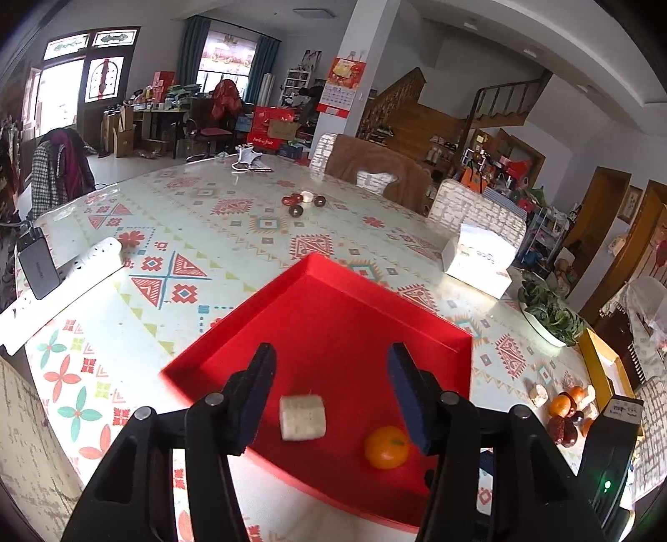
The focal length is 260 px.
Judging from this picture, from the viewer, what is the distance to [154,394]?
161mm

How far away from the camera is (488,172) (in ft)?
7.74

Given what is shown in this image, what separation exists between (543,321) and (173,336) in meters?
0.61

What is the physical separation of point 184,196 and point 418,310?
472mm

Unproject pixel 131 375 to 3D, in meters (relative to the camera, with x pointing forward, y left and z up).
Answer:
(0.163, 0.177, -0.083)

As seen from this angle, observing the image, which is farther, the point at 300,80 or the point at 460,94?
the point at 300,80

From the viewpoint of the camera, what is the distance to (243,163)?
64.6 centimetres

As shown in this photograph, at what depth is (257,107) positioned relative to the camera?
2.19 meters

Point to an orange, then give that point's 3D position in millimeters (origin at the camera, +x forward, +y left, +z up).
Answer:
(386, 447), at (157, -39, -122)

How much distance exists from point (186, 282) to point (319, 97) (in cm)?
280.6

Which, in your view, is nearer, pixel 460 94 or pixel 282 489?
pixel 282 489

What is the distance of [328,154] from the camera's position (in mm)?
924

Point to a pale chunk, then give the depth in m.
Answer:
(302, 417), 0.161 m

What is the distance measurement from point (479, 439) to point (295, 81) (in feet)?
23.85

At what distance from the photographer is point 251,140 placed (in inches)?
94.35

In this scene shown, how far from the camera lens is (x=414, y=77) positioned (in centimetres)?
329.0

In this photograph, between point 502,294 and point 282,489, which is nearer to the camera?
point 282,489

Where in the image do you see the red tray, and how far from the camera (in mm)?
(375,292), 301 mm

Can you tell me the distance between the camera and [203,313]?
244mm

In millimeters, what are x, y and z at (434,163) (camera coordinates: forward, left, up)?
(2998, -1369, 1581)
